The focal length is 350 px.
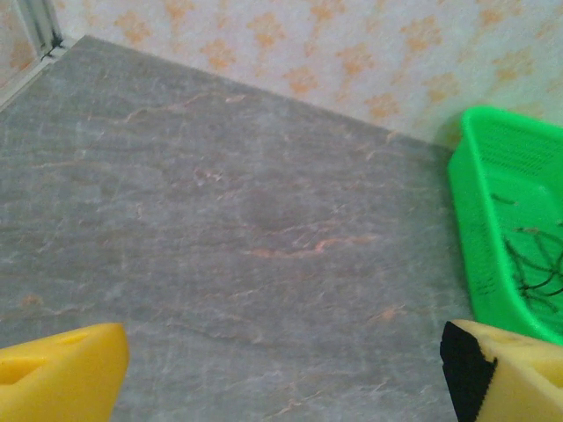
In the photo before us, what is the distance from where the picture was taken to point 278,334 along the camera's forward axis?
14.45 inches

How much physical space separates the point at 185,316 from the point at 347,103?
1.417 ft

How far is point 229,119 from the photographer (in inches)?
21.12

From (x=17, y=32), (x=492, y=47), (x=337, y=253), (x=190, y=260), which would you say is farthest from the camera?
(x=17, y=32)

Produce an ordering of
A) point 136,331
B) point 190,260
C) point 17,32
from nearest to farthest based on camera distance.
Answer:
point 136,331 → point 190,260 → point 17,32

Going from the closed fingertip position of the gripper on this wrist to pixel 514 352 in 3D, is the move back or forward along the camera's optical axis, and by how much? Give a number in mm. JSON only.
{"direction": "back", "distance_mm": 23}

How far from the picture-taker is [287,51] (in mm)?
539

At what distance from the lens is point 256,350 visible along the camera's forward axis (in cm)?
35.3

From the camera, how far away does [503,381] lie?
0.220 feet

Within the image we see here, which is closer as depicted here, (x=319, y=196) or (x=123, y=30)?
(x=319, y=196)

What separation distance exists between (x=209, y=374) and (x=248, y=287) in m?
0.098

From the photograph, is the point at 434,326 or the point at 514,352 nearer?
the point at 514,352

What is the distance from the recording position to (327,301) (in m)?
0.401

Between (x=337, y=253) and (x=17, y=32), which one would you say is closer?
(x=337, y=253)

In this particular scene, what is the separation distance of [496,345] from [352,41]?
0.523 m

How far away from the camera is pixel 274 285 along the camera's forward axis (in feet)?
1.304

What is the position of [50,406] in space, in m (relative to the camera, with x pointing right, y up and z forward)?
(-0.045, -0.038, 0.067)

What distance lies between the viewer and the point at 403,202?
51.5cm

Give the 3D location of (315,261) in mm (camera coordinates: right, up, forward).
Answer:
(47, -61, 426)

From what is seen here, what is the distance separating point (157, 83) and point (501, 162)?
589 mm

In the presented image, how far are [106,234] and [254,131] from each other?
26.1 centimetres

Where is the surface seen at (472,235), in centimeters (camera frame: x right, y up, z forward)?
(25.4, -3.0, 44.6)

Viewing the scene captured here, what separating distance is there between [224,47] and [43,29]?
297 millimetres

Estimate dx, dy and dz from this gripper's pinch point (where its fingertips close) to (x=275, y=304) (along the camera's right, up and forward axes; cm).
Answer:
(-0.3, -6.9, 29.1)

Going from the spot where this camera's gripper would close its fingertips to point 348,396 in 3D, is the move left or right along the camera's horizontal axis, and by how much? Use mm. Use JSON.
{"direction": "right", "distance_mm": 71}

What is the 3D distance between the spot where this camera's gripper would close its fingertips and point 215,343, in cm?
28.1

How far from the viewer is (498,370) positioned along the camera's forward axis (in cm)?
6.9
